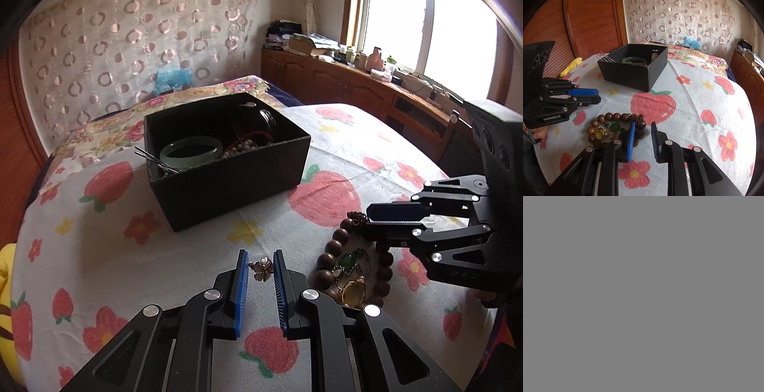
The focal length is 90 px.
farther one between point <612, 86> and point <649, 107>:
point <612, 86>
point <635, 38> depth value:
186.4 centimeters
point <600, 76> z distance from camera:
23.8 centimeters
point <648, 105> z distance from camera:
15.9 centimeters
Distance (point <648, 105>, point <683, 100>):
6.6 centimeters
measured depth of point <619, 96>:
17.8 centimeters
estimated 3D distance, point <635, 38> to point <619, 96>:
226.9 centimeters
